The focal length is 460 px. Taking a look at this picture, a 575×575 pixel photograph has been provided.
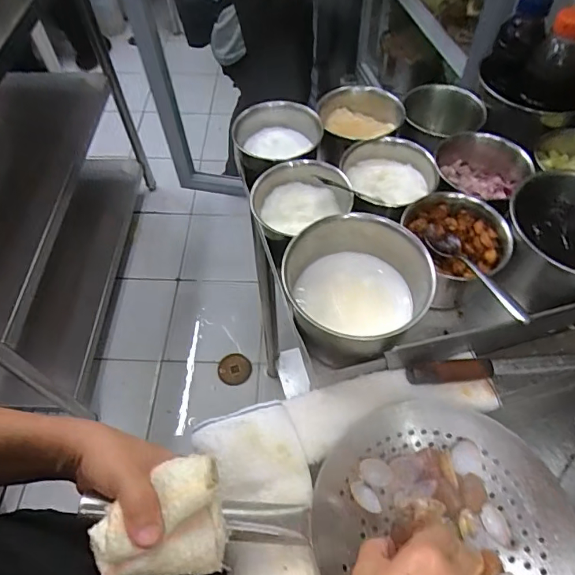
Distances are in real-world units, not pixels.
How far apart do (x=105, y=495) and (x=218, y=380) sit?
0.99 meters

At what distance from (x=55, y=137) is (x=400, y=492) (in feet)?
4.13

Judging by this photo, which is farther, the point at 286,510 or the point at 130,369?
the point at 130,369

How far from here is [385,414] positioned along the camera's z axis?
0.49m

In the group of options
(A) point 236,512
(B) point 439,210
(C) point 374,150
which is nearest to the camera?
(A) point 236,512

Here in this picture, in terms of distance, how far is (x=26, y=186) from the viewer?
1.40 metres

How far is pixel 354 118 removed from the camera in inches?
27.90

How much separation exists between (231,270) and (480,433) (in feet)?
4.46

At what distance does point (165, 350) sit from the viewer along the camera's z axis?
4.565ft

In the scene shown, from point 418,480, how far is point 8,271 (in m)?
1.55

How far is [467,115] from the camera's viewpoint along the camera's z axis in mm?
710

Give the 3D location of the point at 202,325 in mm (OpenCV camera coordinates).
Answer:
(-273, 123, 1464)

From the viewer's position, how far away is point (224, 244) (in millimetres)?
1716

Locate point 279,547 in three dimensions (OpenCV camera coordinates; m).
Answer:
(-0.007, 0.239, 0.421)

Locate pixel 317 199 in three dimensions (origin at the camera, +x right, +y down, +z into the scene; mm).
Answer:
(40, -119, 615)

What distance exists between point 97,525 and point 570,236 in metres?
0.59

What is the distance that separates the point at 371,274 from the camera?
555mm

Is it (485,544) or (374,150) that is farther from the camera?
(374,150)

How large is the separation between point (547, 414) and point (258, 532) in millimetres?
361

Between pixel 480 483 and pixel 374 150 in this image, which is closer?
pixel 480 483

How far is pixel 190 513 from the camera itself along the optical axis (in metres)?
0.35

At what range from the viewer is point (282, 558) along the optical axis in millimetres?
421

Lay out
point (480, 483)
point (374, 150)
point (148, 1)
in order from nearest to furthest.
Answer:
point (480, 483), point (374, 150), point (148, 1)
